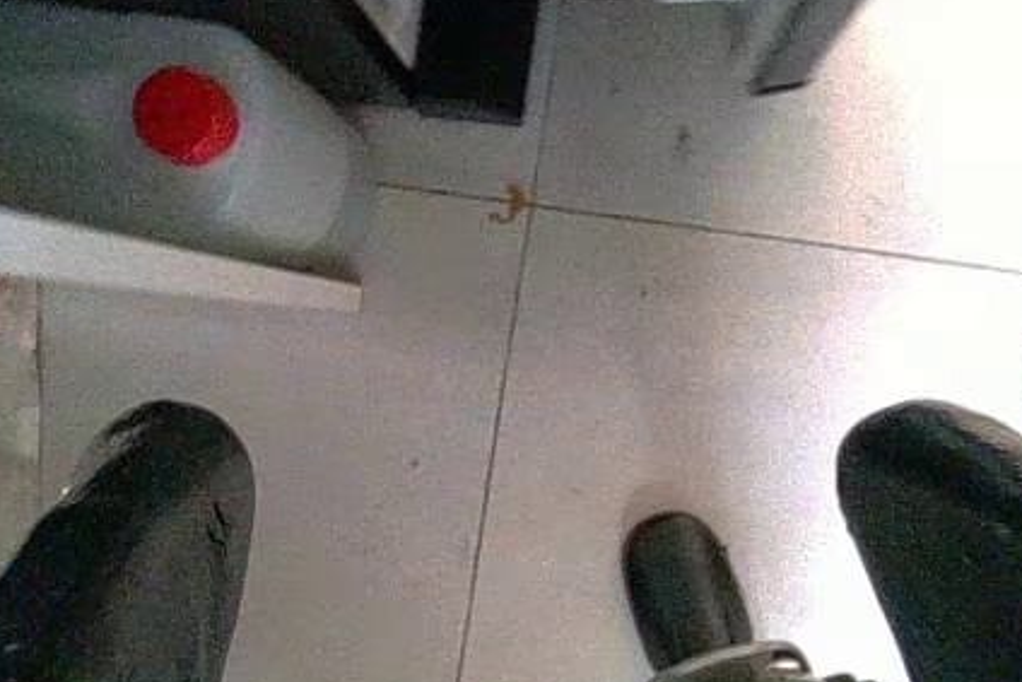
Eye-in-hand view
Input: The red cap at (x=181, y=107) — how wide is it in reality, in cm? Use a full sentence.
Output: To grasp the red cap at (x=181, y=107), the gripper must open about 4.6 cm.
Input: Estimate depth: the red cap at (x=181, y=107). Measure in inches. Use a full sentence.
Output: The camera sees the red cap at (x=181, y=107) at a depth of 17.1 in.
